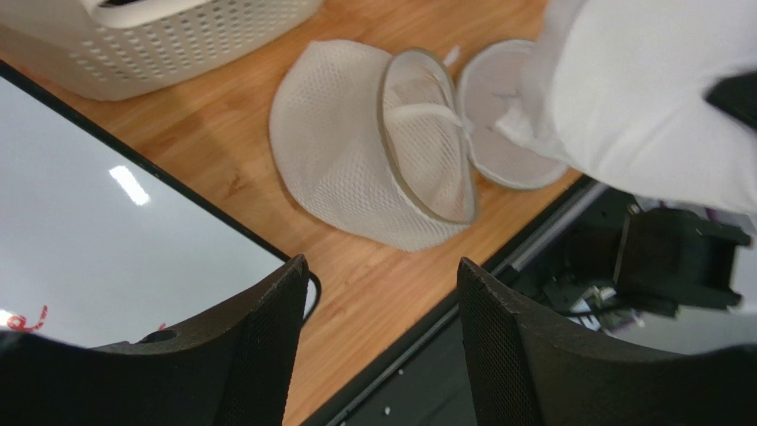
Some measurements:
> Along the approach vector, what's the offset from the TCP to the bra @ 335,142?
about 144 mm
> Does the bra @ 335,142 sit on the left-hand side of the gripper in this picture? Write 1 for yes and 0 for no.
1
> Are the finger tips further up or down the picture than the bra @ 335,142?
down
